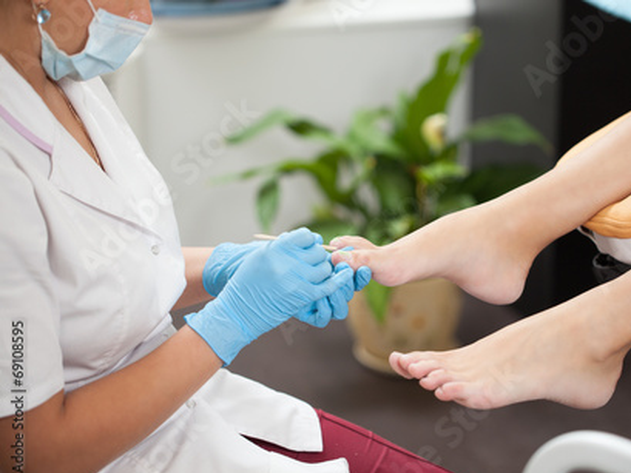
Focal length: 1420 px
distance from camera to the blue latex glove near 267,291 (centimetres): 133
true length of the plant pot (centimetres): 19
